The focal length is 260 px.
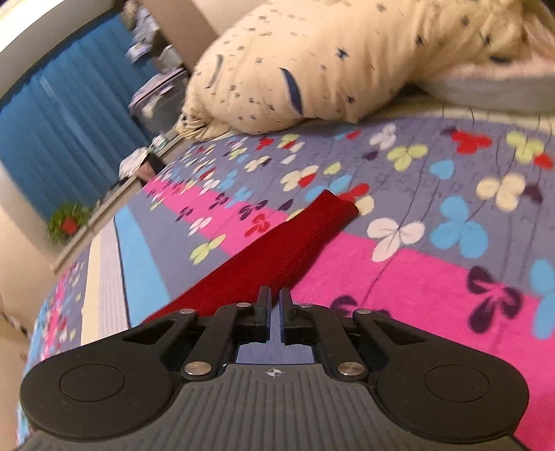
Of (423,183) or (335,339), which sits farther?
(423,183)

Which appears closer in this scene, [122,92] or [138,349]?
[138,349]

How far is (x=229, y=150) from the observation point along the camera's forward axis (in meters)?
0.883

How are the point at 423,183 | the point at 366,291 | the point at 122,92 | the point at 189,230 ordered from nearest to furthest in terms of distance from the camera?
the point at 366,291 → the point at 423,183 → the point at 189,230 → the point at 122,92

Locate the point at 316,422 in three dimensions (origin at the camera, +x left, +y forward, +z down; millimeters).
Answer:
(-8, 41, 37)

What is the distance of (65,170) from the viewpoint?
1831mm

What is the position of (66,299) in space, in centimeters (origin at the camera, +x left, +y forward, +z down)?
(87.4, 79.8, 28.0)

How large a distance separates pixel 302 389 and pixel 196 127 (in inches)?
54.84

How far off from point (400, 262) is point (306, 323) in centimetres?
18.5

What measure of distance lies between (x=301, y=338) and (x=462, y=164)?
1.087 feet

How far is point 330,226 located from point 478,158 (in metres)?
0.235

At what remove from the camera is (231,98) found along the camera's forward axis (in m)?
0.748

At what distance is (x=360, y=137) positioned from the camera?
47.8cm

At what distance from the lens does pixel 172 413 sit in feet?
0.132

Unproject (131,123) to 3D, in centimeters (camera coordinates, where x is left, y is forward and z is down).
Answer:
(140.7, 208.7, -105.6)

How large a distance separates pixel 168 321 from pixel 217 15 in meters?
2.329

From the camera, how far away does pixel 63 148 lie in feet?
5.783

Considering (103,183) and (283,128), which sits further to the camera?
(103,183)

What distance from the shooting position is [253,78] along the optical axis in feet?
1.968

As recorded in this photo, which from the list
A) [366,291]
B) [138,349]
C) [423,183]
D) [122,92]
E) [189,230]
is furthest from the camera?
[122,92]

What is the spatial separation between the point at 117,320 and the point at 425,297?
541mm

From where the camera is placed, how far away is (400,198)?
303 millimetres

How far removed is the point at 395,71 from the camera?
367 mm
